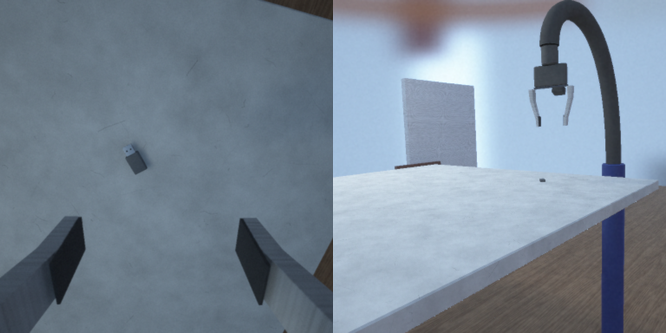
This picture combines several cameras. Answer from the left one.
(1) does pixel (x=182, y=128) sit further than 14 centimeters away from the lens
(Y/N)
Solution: Y.
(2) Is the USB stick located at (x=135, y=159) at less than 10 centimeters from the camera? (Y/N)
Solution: N.
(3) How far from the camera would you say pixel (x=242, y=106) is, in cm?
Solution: About 27.8 centimeters.
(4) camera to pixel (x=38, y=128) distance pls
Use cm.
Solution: About 28.0 centimeters.
